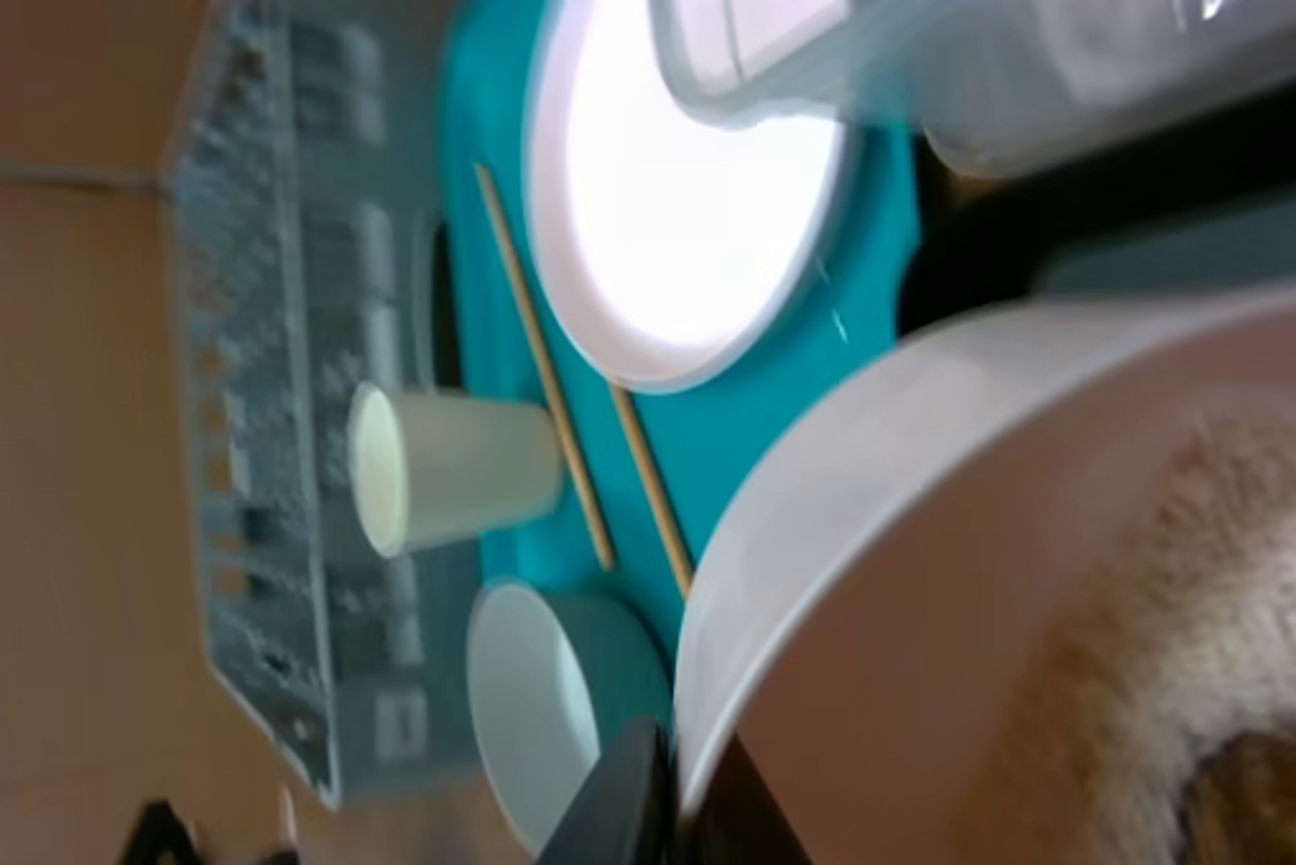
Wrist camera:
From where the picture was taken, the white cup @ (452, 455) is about 36 cm away.
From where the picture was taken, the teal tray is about 31 cm away.
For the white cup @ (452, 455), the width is 7 cm.
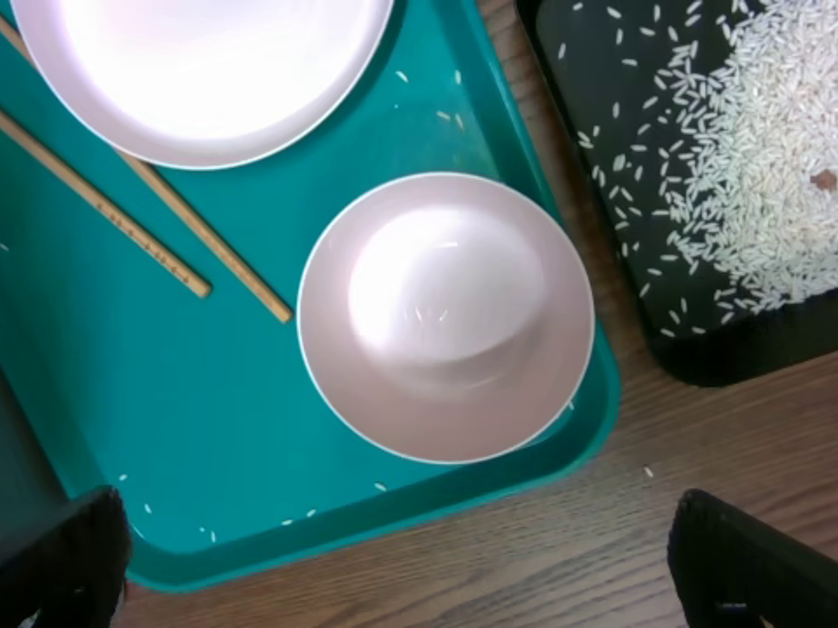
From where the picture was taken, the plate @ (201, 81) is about 27 cm away.
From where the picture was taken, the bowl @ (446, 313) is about 27 cm away.
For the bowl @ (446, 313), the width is 12 cm.
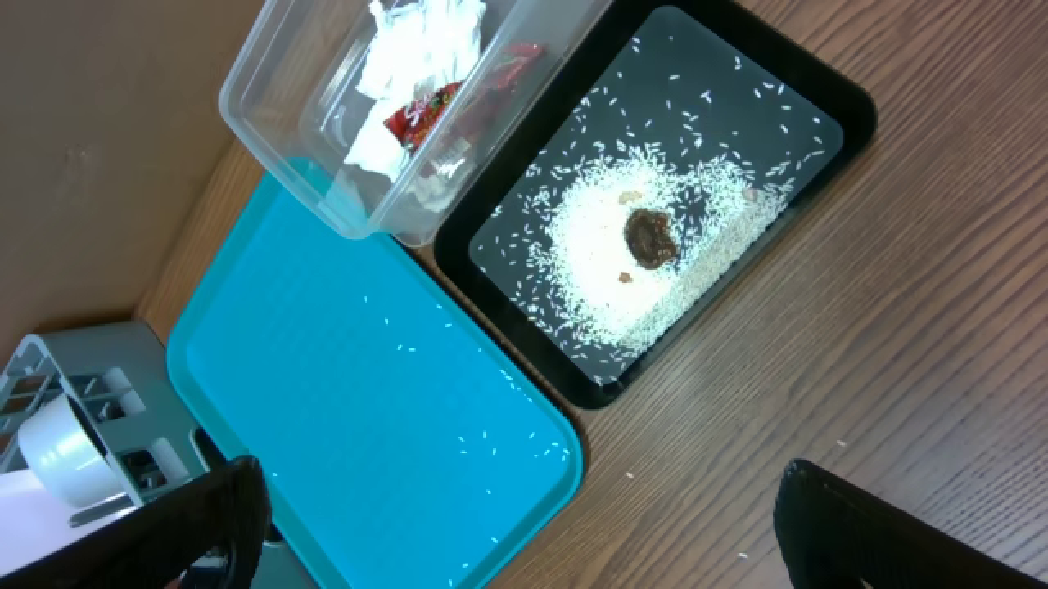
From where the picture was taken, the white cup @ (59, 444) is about 48 cm away.
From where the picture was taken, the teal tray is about 50 cm away.
